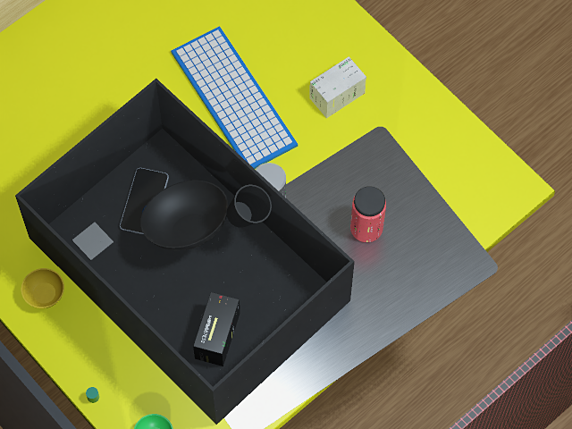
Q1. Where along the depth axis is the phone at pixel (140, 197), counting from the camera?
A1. 3.77 meters

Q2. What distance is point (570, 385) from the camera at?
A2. 4.11 meters

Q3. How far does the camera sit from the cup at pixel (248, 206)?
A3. 3.62 meters

